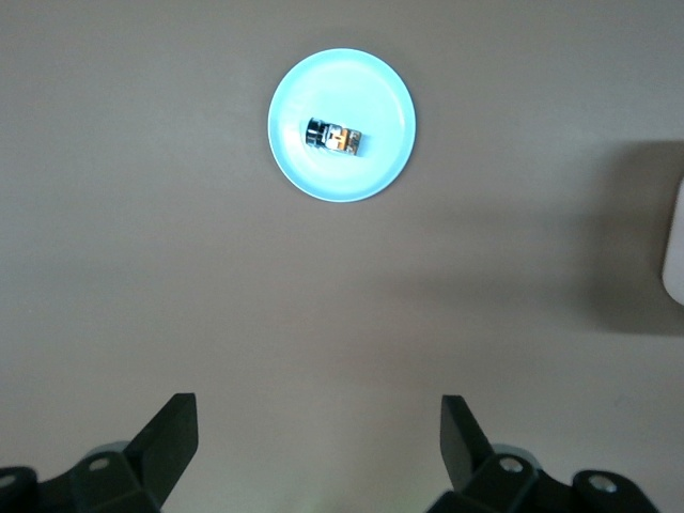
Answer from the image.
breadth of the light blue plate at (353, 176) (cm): 18.7
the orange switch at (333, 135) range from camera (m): 0.505
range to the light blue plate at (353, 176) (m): 0.545
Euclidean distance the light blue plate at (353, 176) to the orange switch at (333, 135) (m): 0.064
